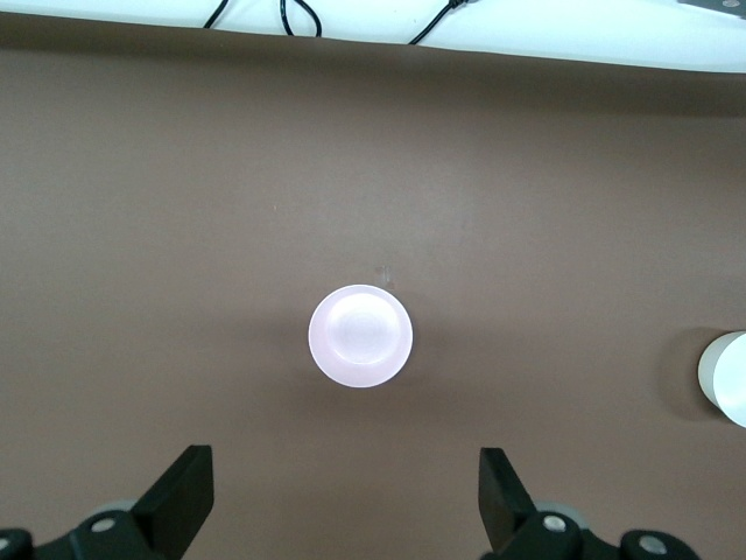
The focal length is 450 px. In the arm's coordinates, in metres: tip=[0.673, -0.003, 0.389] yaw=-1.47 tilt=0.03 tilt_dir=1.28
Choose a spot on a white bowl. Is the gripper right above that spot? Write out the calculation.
White bowl: pixel (361, 326)
Spot straight below the gripper: (376, 310)
Gap right in the picture ≈ -0.019 m
Gap up in the picture ≈ -0.019 m
Picture right, in the arm's axes = (cos(yaw), sin(yaw)) = (cos(-1.47), sin(-1.47)) = (0.101, -0.995)
Picture up, in the arm's axes = (-sin(yaw), cos(yaw)) = (0.995, 0.101)
Move = gap right * picture right + gap up * picture up = -0.019 * (0.101, -0.995) + (-0.019) * (0.995, 0.101) = (-0.021, 0.017) m
Target = tip + move = (0.673, -0.003) + (-0.021, 0.017) = (0.652, 0.014) m
Length of the move = sqrt((-0.021)^2 + 0.017^2) = 0.027 m
Lined up (within 0.02 m)? 0.027 >= 0.02, so no
